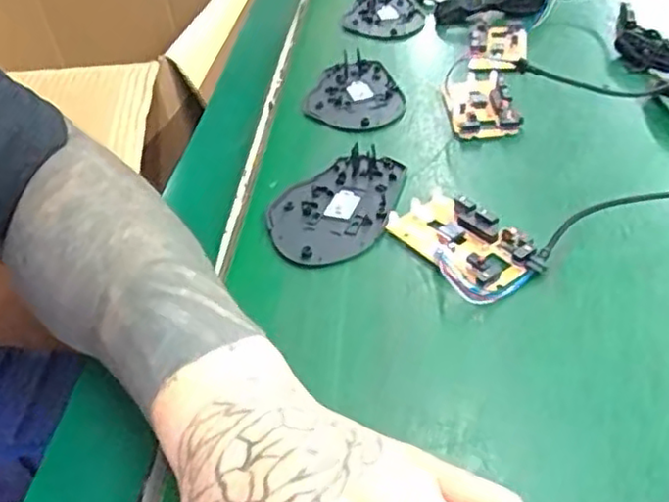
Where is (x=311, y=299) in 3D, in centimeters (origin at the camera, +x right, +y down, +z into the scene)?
(-1.2, 2.6, 36.3)

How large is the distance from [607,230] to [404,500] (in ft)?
0.782

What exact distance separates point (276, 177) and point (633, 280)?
0.228 m

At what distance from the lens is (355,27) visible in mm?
650

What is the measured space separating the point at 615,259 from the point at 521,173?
95 mm

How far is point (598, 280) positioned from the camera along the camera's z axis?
354 millimetres

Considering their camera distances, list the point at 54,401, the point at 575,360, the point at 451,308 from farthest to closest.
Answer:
the point at 54,401 > the point at 451,308 > the point at 575,360

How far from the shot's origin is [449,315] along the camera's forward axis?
34.6 cm

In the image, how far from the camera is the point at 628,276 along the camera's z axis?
357 millimetres

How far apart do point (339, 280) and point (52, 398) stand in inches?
25.78

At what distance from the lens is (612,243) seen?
374mm

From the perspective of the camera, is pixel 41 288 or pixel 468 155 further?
pixel 468 155

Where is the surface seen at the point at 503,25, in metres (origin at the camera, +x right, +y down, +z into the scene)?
(0.149, -0.198, 0.599)

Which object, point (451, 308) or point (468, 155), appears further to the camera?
point (468, 155)

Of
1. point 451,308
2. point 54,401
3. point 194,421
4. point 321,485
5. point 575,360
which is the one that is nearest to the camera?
point 321,485

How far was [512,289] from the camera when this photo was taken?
0.351 metres

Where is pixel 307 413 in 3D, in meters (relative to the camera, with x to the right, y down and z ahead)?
(-0.010, 0.056, 0.236)

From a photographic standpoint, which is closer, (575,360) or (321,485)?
(321,485)

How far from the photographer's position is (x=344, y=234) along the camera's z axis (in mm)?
398

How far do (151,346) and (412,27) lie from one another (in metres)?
0.466

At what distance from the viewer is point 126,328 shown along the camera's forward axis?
0.900 feet

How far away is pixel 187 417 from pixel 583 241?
0.241m

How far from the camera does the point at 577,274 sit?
35.8 cm
